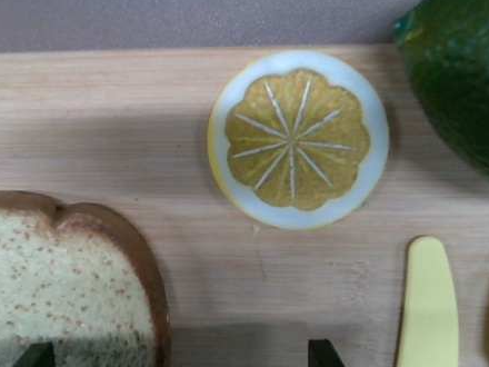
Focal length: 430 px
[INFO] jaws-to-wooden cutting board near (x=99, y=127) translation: left 0.03 m, then up 0.08 m, then back 0.01 m
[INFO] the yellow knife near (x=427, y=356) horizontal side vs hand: right
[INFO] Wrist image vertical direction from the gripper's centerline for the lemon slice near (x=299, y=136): up
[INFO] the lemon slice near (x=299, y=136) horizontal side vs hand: right
